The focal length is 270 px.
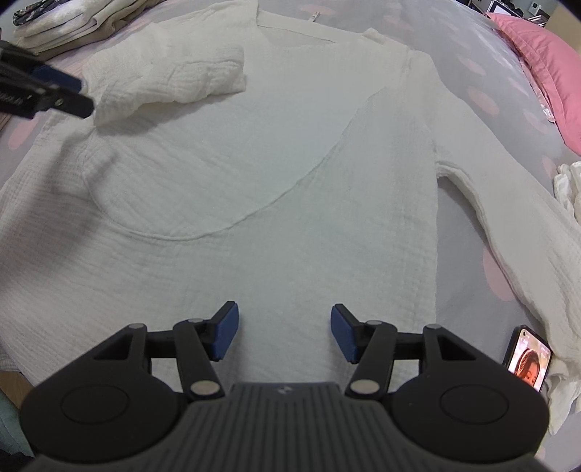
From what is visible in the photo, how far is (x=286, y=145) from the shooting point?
226 mm

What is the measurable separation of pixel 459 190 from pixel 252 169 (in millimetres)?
202

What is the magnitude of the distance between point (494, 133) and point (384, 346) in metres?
0.391

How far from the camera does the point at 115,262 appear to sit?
178 millimetres

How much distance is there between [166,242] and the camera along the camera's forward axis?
0.609 ft

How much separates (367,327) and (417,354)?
2.2 cm

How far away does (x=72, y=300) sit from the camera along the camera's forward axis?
0.543 feet

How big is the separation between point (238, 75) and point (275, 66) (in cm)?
6.7

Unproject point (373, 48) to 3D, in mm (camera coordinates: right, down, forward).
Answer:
(135, -305, 327)

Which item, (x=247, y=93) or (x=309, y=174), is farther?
(x=247, y=93)

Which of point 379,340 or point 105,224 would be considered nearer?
point 379,340

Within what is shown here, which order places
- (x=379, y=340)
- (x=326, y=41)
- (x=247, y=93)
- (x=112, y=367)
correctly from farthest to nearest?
(x=326, y=41), (x=247, y=93), (x=379, y=340), (x=112, y=367)

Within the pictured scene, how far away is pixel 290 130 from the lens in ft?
0.768

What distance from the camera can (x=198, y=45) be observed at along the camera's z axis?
297 mm

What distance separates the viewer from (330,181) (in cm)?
21.3

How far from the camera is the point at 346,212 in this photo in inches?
7.98

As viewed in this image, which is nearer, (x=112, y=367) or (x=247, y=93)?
(x=112, y=367)

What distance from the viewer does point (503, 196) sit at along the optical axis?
0.237 metres

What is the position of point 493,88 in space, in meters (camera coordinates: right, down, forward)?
(0.406, -0.305, 0.346)

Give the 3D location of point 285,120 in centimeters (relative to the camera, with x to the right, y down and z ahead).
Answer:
(-0.1, -11.7, 24.0)

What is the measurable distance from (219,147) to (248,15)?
31.6 centimetres

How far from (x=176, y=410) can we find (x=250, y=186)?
0.586 feet

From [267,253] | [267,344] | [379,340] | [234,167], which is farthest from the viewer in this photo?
[234,167]
